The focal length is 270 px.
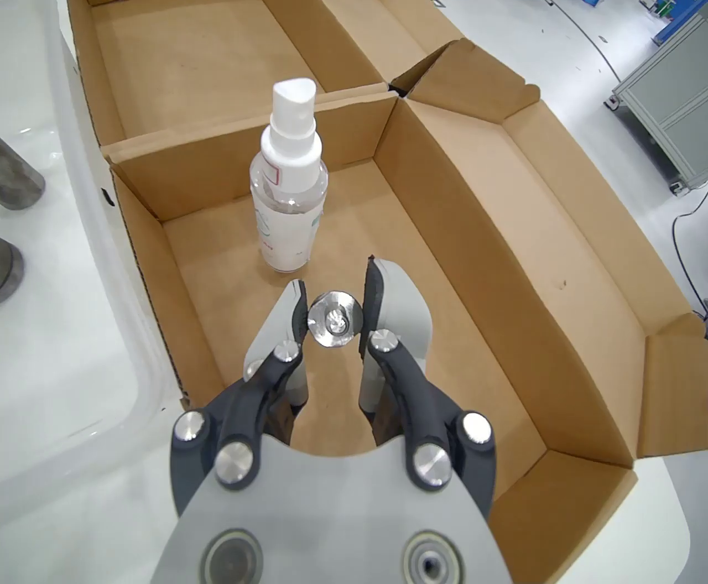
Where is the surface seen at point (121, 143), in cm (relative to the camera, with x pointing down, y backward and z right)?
(-8.2, -14.9, -13.3)

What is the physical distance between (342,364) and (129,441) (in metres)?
0.15

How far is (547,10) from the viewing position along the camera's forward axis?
202.6 centimetres

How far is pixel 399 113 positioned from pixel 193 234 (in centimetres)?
19.4

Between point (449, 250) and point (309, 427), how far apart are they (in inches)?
6.99

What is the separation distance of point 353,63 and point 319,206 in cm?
17.8

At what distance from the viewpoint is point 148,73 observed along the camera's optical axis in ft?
0.81

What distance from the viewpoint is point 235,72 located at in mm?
266

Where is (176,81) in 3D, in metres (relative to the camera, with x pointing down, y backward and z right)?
(-0.199, -0.249, -0.168)

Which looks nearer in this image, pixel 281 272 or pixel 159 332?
pixel 159 332

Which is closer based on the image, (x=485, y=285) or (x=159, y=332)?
(x=159, y=332)

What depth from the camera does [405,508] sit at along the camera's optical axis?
50mm

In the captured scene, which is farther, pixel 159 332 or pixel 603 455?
pixel 603 455

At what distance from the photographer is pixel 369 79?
0.22 m

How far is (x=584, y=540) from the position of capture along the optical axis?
129mm

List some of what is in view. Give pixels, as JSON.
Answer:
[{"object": "clear spray bottle", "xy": [286, 194]}]

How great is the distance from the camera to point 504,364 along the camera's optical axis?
0.22m

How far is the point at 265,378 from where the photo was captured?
78 millimetres
